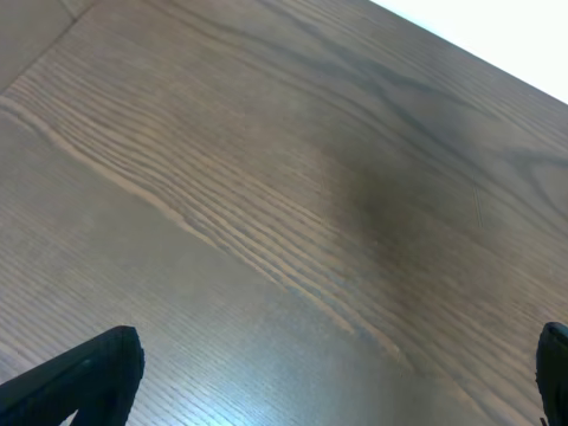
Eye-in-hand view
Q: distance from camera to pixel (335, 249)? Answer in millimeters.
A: 380 millimeters.
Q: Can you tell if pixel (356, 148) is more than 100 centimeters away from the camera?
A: No.
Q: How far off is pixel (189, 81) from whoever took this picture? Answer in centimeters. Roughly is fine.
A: 44 centimeters.
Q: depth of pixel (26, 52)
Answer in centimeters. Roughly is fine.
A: 45 centimeters.
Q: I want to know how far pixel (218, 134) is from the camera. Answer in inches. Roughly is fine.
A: 17 inches.
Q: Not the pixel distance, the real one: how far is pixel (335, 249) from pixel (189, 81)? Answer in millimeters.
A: 249 millimeters.
